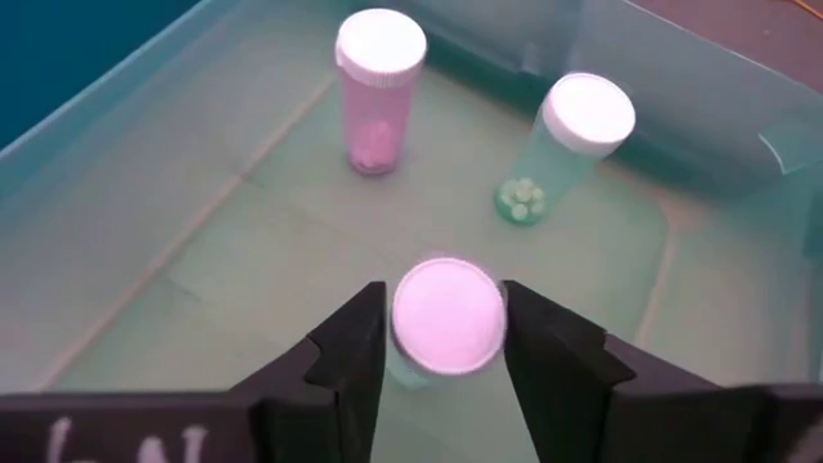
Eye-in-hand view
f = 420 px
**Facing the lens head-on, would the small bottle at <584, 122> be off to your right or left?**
left

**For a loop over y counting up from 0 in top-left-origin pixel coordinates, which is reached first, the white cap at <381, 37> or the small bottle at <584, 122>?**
the white cap

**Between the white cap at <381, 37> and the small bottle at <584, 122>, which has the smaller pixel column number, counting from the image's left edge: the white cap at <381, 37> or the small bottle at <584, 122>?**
the white cap

